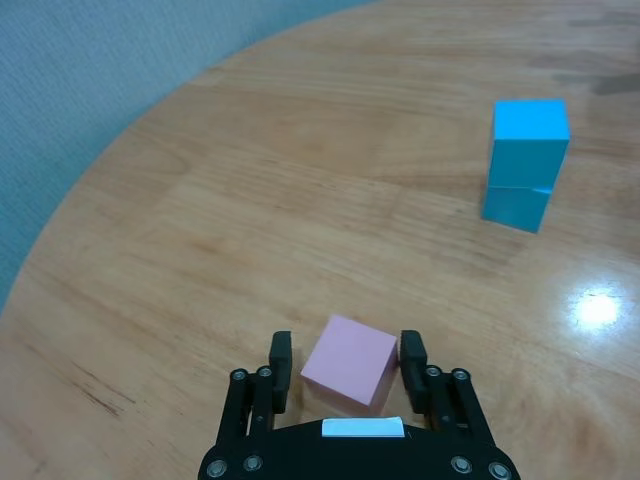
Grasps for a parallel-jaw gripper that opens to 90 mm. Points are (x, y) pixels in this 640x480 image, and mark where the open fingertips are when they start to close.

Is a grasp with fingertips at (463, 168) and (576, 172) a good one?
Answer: Yes

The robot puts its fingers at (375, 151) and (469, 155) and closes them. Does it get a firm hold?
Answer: No

